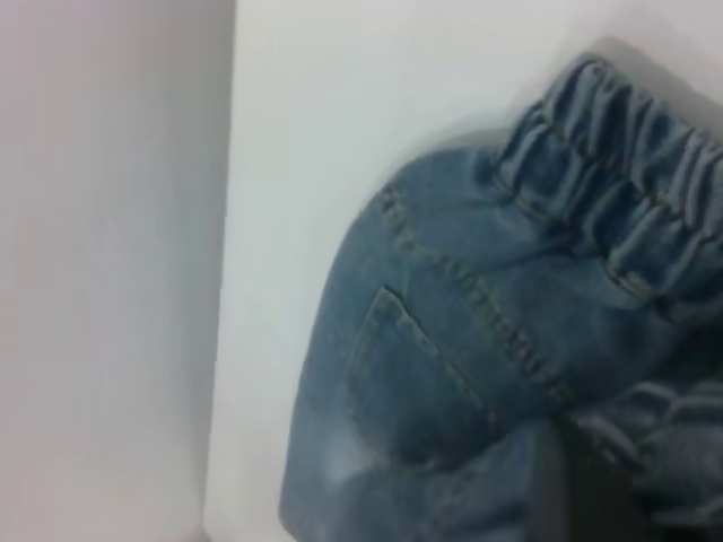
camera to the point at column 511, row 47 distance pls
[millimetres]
Close to 300 millimetres.
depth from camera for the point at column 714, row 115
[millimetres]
About 243 millimetres.
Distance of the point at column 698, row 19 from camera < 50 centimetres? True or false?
True.
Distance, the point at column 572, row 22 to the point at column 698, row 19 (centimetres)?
Looks like 5.0 centimetres.
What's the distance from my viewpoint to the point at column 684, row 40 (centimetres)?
Roughly 24.0 centimetres from the viewpoint.
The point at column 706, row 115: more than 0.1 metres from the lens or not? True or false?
True.
